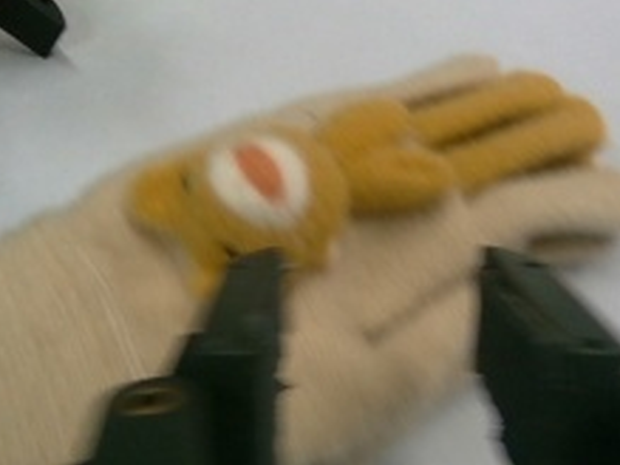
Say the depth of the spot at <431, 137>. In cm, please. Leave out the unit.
18
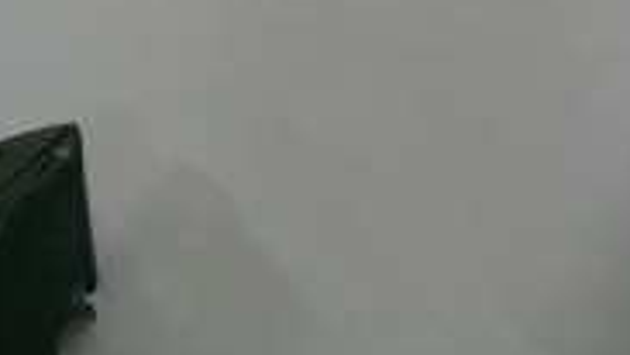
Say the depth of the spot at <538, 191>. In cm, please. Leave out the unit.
11
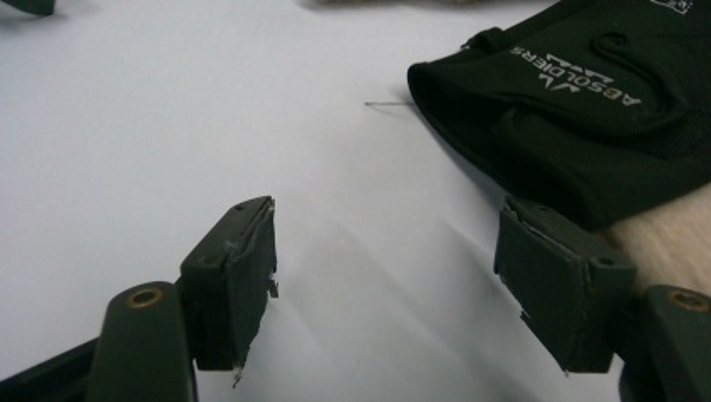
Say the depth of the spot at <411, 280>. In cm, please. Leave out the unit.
11
